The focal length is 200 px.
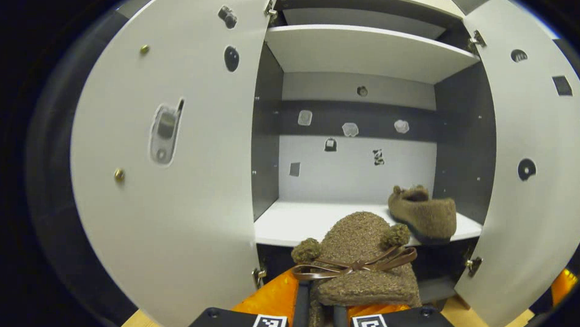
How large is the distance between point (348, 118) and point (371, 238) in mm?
488

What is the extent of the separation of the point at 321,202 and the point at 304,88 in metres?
0.394

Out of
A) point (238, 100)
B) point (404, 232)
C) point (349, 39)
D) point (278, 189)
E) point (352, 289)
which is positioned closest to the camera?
point (352, 289)

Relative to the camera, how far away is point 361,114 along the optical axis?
1.756 feet

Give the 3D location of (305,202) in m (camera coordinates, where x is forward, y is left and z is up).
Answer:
(0.556, -0.043, -0.130)

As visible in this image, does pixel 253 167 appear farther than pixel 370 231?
Yes

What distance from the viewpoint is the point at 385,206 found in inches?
19.44

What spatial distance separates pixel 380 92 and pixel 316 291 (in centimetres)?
59.8

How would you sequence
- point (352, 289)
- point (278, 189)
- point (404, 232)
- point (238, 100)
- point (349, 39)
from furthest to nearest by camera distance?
point (278, 189) > point (349, 39) > point (238, 100) > point (404, 232) > point (352, 289)

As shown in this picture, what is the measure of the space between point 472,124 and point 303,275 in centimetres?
51.5

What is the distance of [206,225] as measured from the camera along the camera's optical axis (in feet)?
0.608

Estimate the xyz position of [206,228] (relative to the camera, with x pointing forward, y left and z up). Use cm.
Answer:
(18.4, 9.1, -7.5)

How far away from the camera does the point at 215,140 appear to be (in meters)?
0.207

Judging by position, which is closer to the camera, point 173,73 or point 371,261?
point 371,261

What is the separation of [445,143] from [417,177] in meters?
0.159

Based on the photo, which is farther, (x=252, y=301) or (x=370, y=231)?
(x=370, y=231)

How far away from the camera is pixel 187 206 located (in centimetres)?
15.9

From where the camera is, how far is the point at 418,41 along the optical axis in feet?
0.896

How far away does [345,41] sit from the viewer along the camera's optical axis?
0.352 m

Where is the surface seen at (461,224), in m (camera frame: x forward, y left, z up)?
(0.281, -0.365, -0.147)

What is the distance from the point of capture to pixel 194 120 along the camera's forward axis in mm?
167

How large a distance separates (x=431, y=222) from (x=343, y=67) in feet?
1.665

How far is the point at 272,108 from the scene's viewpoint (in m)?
0.492
